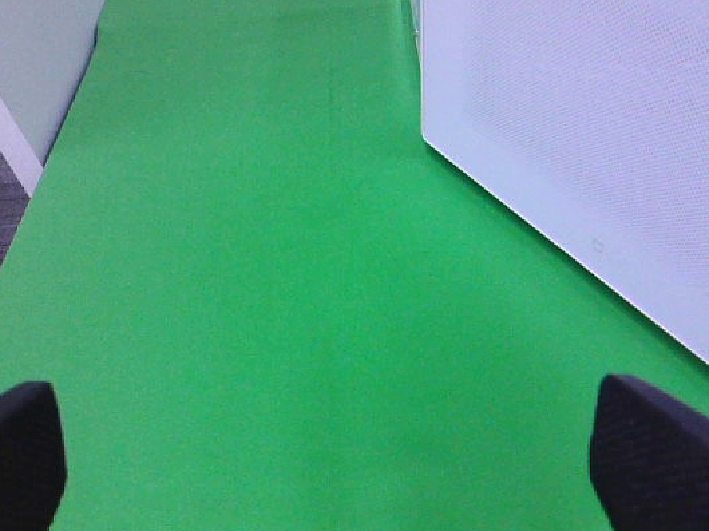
distance camera to the spot at (x=553, y=305) - 45 cm
d(the spot at (x=652, y=226), the spot at (x=412, y=206)) - 19 cm
farther object (the spot at (x=412, y=206) | the spot at (x=355, y=413)) - The spot at (x=412, y=206)
the spot at (x=171, y=256) camera depth - 51 cm
